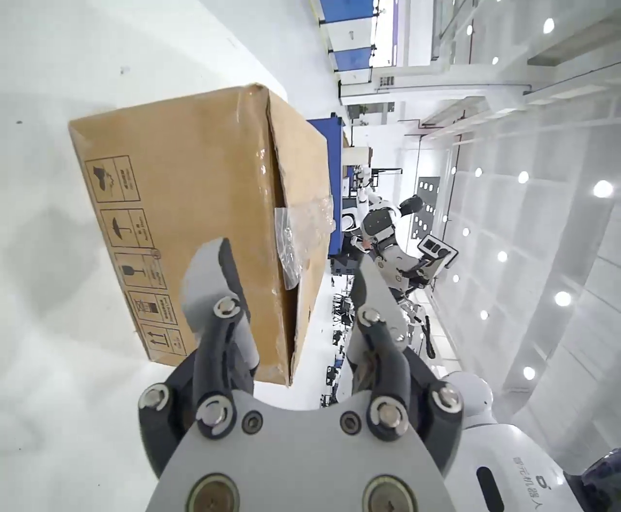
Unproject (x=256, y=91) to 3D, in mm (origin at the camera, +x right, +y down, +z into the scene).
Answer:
(-26, -98, 130)

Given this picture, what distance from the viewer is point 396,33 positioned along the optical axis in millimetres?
4988

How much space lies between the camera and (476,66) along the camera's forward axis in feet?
15.35

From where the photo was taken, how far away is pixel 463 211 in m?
6.91

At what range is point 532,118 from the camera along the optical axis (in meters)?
4.72

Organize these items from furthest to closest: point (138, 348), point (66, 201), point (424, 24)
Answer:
point (424, 24), point (138, 348), point (66, 201)

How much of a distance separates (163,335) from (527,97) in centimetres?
734.8

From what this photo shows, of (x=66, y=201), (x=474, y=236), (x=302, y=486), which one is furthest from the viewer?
(x=474, y=236)

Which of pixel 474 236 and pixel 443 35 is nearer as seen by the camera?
pixel 443 35

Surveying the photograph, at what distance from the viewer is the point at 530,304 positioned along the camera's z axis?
470.6 cm

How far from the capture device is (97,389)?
0.625 feet

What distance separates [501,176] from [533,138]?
1045 millimetres

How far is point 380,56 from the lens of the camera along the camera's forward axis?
5.20 m

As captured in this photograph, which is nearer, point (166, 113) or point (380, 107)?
point (166, 113)

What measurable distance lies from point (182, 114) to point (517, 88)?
7.43 meters

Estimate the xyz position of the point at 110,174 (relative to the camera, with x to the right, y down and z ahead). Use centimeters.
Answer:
(-14.4, -6.6, 16.8)

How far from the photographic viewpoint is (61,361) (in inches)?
6.41

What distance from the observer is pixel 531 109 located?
4734 mm

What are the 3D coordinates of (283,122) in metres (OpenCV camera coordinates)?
(-0.012, -0.096, 0.157)

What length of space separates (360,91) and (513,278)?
19.414 feet

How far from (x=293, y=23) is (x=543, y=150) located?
5540 mm

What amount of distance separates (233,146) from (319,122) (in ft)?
3.19

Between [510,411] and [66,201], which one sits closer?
[66,201]
